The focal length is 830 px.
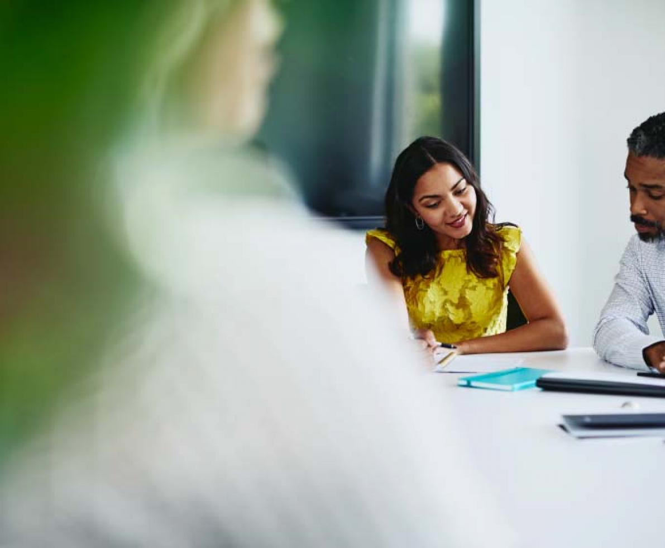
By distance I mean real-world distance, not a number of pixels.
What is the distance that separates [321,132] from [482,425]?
0.22m

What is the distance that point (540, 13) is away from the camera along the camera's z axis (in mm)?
2842

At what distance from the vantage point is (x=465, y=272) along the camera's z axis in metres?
1.91

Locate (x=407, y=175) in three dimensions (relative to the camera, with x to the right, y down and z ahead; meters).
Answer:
(0.18, -0.23, 1.95)

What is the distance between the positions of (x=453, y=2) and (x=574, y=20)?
20.5 inches

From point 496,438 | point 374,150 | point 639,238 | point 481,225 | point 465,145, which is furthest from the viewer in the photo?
point 465,145

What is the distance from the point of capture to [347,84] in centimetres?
21

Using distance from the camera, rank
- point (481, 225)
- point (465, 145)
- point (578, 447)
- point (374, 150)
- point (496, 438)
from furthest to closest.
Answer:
1. point (465, 145)
2. point (374, 150)
3. point (481, 225)
4. point (578, 447)
5. point (496, 438)

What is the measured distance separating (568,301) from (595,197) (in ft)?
1.25

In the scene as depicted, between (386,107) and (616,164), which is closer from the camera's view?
(386,107)

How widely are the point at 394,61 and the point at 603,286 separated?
288 centimetres

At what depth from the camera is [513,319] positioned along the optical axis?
1.98 metres

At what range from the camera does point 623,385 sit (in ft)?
3.50

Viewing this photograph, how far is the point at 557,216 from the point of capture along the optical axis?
2.93 m

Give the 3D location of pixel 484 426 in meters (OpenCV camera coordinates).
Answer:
(0.08, 0.08, 0.41)

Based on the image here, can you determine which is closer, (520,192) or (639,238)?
(639,238)

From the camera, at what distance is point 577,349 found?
5.25 ft

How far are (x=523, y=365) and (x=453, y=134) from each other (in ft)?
4.84

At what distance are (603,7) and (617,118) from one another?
389mm

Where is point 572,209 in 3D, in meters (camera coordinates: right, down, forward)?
(0.85, -0.23, 2.94)

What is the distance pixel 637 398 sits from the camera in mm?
1049

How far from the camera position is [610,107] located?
295 centimetres

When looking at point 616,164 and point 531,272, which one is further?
point 616,164
